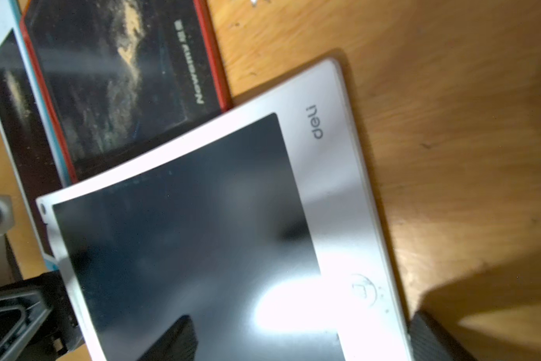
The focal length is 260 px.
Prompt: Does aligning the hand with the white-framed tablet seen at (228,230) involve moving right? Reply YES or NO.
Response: NO

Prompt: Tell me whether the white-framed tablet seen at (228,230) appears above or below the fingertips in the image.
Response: In the image, the white-framed tablet seen at (228,230) is above the fingertips.

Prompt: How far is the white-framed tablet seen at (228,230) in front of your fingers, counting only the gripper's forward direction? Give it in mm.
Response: That'd be 33 millimeters.

